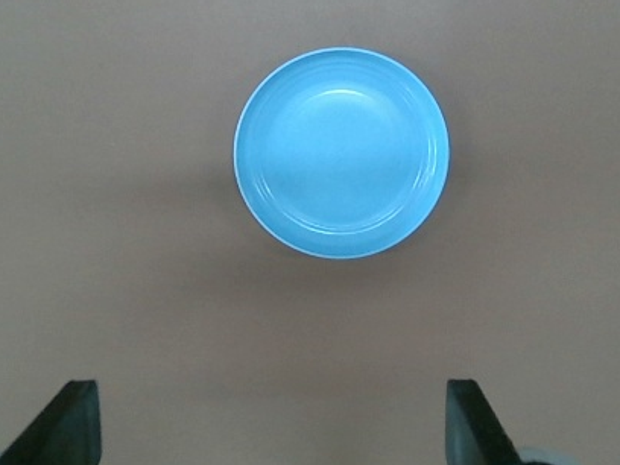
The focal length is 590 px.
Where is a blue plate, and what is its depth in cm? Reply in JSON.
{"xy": [341, 151], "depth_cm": 55.7}
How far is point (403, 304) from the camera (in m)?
0.592
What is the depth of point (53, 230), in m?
0.576
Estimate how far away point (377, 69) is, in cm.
53.3
